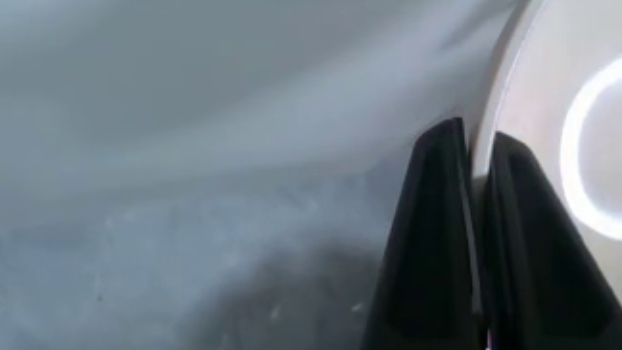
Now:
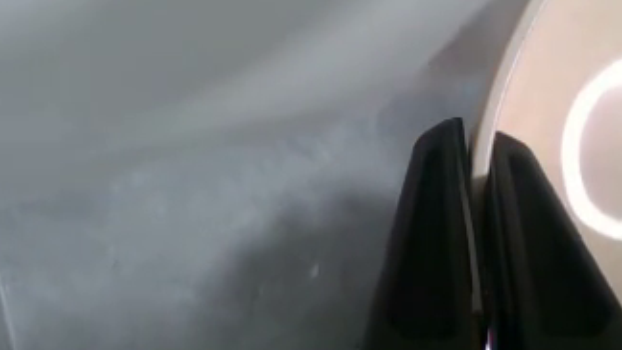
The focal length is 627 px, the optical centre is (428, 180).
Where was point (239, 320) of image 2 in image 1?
out of view
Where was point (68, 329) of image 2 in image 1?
out of view
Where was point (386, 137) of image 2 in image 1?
[373, 193]
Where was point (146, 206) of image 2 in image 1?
[136, 243]
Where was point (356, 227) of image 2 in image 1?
[337, 278]
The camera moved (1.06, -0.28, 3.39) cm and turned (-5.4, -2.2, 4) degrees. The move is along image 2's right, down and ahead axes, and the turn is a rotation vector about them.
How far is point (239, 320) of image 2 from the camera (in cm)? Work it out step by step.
In image 1: out of view, so can't triangulate
Estimated depth ≈ 71.9 cm
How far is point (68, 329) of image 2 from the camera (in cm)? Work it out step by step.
In image 1: out of view, so can't triangulate
Estimated depth ≈ 66.1 cm
